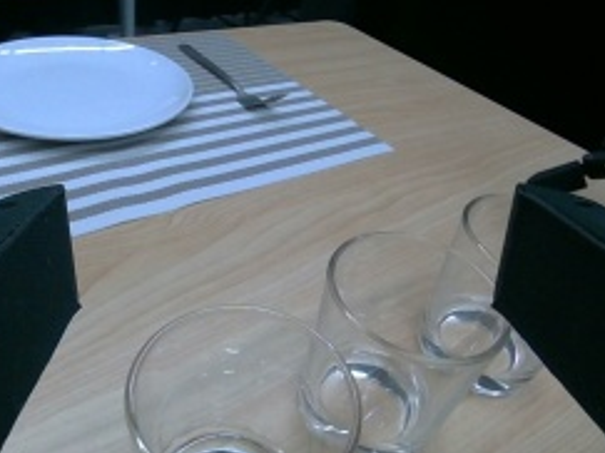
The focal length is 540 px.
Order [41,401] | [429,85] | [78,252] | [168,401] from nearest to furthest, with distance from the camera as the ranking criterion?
[168,401]
[41,401]
[78,252]
[429,85]

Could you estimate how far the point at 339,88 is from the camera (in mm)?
588

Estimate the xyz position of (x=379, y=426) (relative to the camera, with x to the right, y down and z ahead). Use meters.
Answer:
(0.031, 0.081, 0.220)

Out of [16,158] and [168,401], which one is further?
[16,158]

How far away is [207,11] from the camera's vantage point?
242.3 cm

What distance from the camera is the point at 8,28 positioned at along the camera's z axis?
208.6 centimetres

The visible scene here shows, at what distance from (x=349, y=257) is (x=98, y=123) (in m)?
0.283

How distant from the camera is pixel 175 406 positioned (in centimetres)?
20.9

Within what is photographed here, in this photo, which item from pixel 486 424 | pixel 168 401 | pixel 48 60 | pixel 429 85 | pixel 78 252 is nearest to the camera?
pixel 168 401

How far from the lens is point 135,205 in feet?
1.192

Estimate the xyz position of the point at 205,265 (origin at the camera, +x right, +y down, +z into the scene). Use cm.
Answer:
(-6.1, 2.4, 33.3)

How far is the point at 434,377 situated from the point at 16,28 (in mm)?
2412

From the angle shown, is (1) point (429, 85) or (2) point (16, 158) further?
(1) point (429, 85)

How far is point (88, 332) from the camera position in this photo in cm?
27.5

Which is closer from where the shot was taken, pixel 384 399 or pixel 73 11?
pixel 384 399

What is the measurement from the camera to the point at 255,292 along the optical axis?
1.063 feet

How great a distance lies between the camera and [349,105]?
55.9cm

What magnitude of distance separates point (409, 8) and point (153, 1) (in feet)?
4.467

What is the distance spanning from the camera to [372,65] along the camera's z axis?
0.659 m

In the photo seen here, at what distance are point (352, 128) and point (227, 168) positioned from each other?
0.150 meters

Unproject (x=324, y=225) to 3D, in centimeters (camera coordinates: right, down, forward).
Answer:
(1.5, -0.1, 39.0)

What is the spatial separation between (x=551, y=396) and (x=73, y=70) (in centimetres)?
46.4

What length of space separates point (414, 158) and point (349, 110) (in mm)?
92
